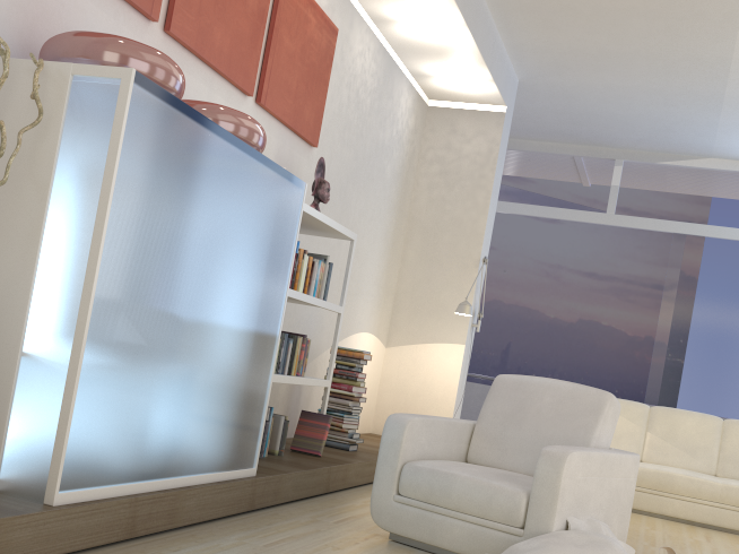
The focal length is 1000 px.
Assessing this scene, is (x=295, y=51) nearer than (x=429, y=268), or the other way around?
(x=295, y=51)

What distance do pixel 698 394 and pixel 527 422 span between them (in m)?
6.55

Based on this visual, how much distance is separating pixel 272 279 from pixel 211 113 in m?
0.79

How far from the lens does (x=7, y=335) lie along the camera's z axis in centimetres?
315

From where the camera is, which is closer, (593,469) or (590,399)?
(593,469)

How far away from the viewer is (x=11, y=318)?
3156 mm

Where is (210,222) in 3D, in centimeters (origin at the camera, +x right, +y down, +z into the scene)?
(-61, -21, 382)

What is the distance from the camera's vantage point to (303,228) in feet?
20.1

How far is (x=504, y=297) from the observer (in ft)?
53.9

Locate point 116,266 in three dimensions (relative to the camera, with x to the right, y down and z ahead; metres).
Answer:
(-0.82, -0.04, 3.21)

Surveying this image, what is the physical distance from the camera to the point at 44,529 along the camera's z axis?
2.95 meters

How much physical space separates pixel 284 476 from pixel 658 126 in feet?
21.8

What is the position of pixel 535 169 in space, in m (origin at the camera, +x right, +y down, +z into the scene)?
(2.03, -1.32, 12.57)

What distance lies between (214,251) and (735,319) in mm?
8224

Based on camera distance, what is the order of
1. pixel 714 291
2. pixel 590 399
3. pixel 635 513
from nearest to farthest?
pixel 590 399, pixel 635 513, pixel 714 291

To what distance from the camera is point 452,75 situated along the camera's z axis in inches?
331

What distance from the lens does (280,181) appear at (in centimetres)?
443

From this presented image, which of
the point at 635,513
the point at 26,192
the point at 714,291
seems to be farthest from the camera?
the point at 714,291

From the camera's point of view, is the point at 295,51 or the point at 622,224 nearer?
the point at 295,51

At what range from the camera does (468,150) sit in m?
9.11

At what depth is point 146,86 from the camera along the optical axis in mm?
3243

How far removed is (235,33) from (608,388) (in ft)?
43.5

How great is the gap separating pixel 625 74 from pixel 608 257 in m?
8.78
